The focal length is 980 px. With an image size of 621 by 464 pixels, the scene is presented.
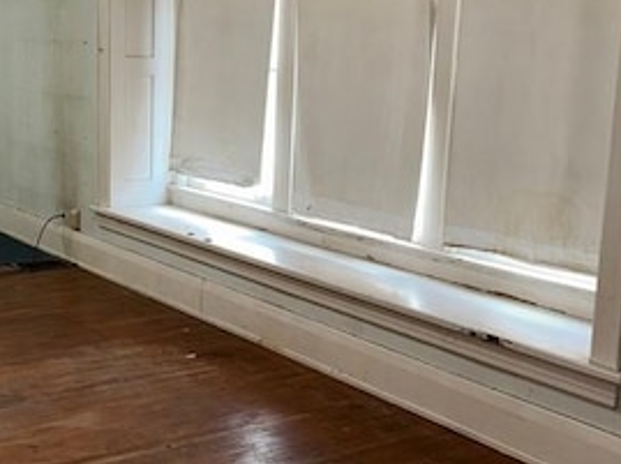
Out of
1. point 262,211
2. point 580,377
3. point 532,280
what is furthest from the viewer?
point 262,211

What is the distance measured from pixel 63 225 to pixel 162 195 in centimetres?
77

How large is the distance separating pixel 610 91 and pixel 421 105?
0.92m

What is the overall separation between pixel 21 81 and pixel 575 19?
4.16 metres

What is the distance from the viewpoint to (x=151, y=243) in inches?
211

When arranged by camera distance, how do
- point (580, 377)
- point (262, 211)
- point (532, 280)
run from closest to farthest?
point (580, 377) < point (532, 280) < point (262, 211)

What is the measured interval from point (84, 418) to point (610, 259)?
192 cm

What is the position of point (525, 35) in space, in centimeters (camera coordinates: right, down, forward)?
(77, -71, 365)

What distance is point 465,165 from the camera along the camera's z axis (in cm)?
393

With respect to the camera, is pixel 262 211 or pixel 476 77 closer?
pixel 476 77

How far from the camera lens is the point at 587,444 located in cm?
321

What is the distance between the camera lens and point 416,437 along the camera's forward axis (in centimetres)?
358

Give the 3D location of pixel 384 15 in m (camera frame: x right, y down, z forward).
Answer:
(0.31, -0.93, 4.24)

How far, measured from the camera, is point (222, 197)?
17.8 ft

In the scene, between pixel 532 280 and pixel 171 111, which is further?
pixel 171 111

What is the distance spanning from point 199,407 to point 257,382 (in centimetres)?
39

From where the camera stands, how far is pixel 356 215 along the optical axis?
4507 millimetres

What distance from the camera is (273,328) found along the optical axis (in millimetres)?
4506

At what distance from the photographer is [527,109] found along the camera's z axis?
3667mm

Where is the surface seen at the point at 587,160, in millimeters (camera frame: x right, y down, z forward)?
(943, -245, 3474)

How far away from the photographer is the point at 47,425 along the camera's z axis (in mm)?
3497

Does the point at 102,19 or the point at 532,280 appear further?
the point at 102,19

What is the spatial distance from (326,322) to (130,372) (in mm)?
871
